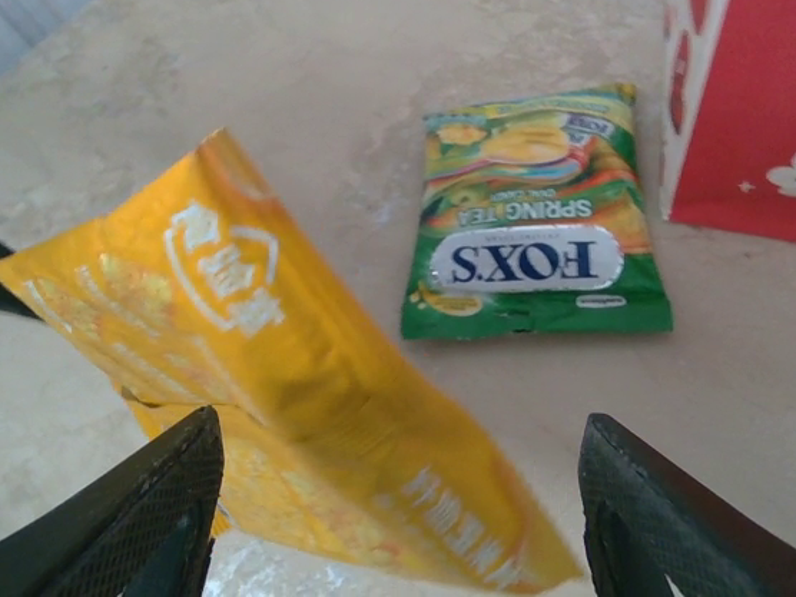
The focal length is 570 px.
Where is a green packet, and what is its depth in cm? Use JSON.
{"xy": [537, 216], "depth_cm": 30.2}
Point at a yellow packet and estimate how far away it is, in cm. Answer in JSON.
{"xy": [274, 384], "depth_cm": 10.5}
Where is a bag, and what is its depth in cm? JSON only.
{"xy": [773, 98], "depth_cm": 22.2}
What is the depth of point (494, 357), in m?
0.296
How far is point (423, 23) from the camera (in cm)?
46.9
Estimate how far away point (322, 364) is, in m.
0.105
